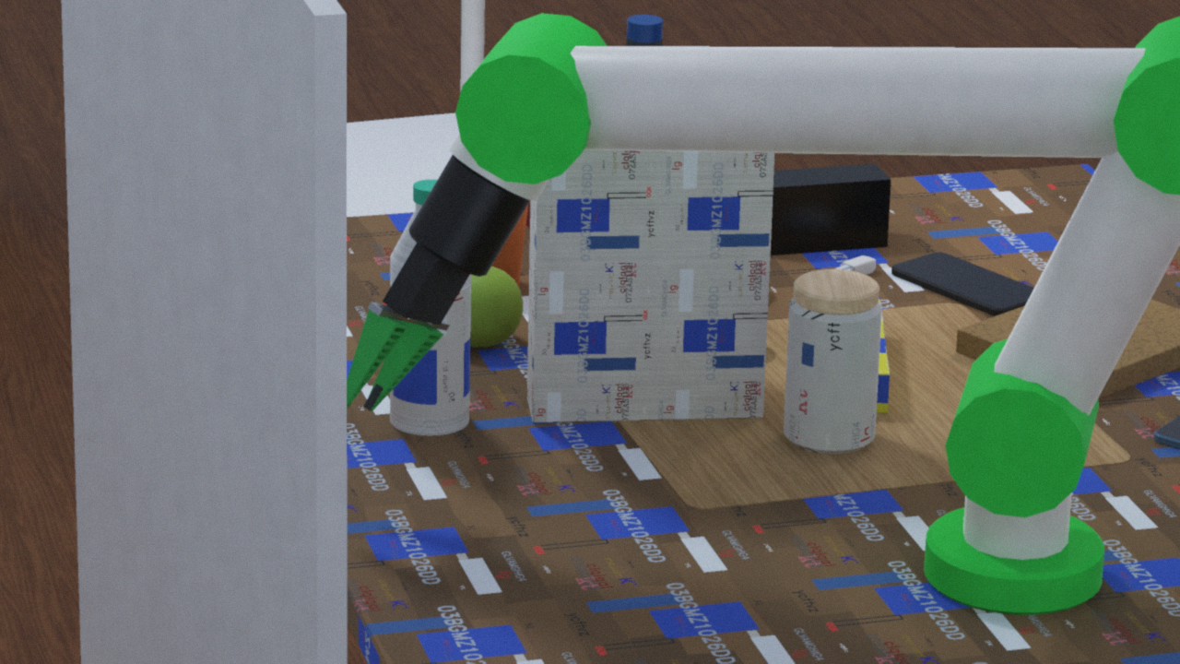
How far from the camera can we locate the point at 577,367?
125.38 inches

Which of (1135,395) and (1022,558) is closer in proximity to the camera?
(1022,558)

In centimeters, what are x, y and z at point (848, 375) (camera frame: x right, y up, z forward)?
(21.3, -3.6, 312.0)

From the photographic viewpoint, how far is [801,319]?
311.5 cm

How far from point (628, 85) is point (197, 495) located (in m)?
0.466

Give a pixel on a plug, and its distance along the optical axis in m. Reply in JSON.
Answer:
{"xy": [859, 265], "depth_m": 3.536}

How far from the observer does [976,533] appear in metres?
2.898

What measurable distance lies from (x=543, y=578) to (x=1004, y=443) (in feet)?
1.216

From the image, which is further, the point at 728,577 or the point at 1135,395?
the point at 1135,395

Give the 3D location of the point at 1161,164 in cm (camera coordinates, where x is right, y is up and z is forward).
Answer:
(41.2, 12.1, 273.3)

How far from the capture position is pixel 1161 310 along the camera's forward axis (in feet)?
11.207

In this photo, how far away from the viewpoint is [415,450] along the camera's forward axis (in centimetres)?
314.2

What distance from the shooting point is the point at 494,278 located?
3.331 meters

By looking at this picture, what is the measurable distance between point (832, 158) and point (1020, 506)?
3.100 metres

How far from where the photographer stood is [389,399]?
324.2cm

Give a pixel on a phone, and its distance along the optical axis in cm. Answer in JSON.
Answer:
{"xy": [964, 282], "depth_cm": 351.3}

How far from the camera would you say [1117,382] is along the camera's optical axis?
3.288m

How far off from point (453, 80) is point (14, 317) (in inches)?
48.85

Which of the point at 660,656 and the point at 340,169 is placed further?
the point at 660,656
